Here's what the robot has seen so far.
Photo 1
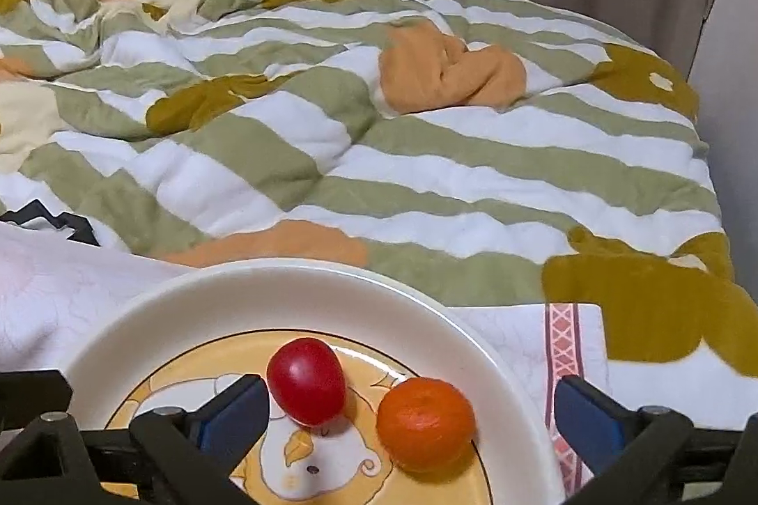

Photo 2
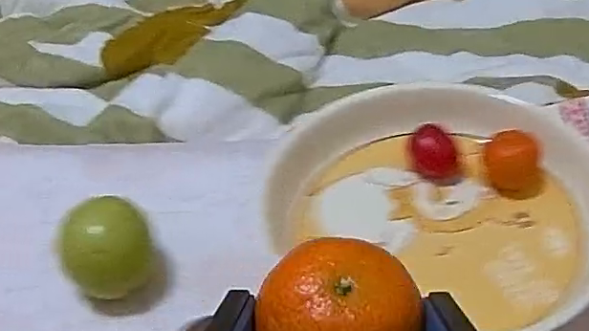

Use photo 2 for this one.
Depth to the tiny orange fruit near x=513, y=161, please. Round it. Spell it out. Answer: Forty-one centimetres
